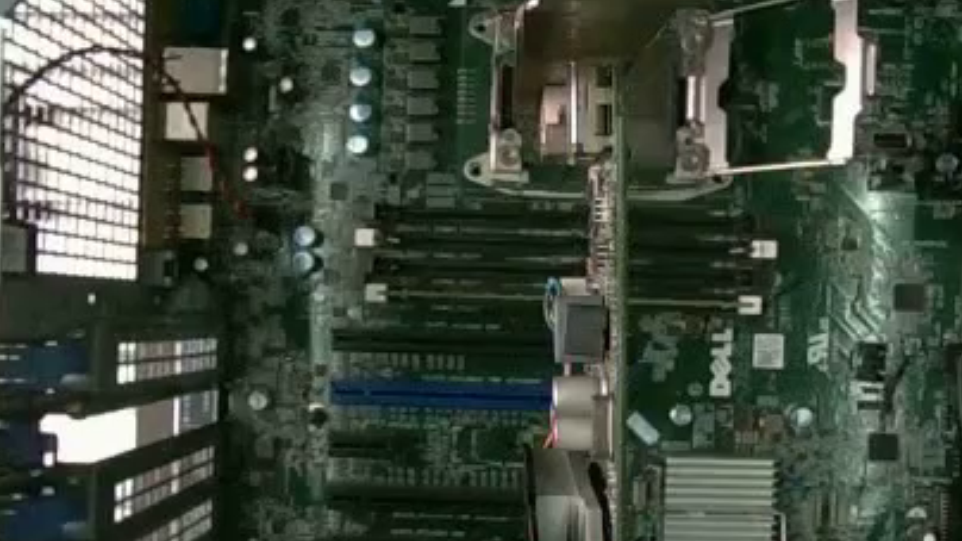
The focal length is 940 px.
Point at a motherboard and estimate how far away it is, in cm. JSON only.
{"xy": [810, 344], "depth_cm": 35.6}
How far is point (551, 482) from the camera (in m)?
0.15
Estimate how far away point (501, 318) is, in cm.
36.0
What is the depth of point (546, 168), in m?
0.36
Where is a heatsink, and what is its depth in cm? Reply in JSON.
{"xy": [722, 513], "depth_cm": 35.4}
